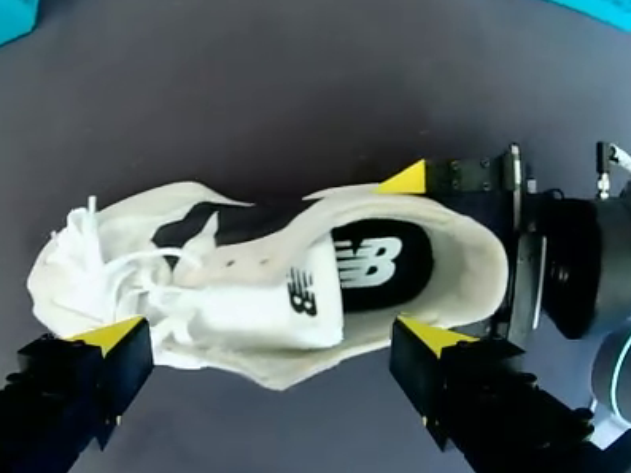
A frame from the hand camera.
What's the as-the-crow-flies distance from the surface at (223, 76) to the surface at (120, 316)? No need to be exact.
Approx. 17 cm.
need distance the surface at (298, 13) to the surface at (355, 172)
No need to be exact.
Approx. 13 cm.
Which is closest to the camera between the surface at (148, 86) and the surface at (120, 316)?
The surface at (120, 316).
